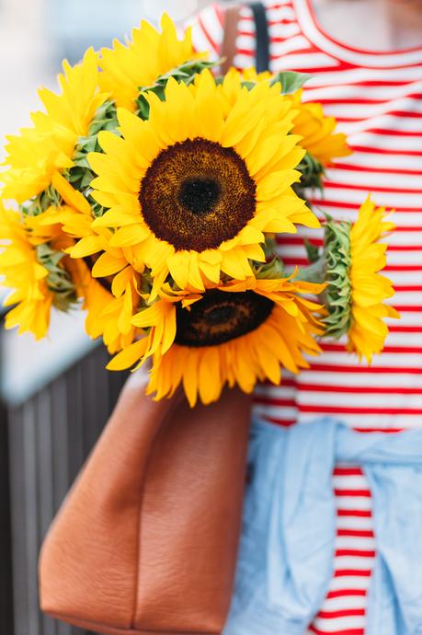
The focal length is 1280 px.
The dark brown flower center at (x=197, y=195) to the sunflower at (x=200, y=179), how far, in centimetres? They're about 1.1 centimetres apart.
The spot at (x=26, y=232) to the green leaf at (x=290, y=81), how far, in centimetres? They're about 21.9 centimetres apart.
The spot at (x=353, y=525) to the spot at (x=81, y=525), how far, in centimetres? They're about 21.8 centimetres apart.
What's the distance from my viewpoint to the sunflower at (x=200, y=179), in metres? 0.855 metres from the camera.
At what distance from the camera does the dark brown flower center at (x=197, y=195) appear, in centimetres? It's 85.3 centimetres away.
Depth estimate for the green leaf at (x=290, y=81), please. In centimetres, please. Estimated at 91.9 centimetres.
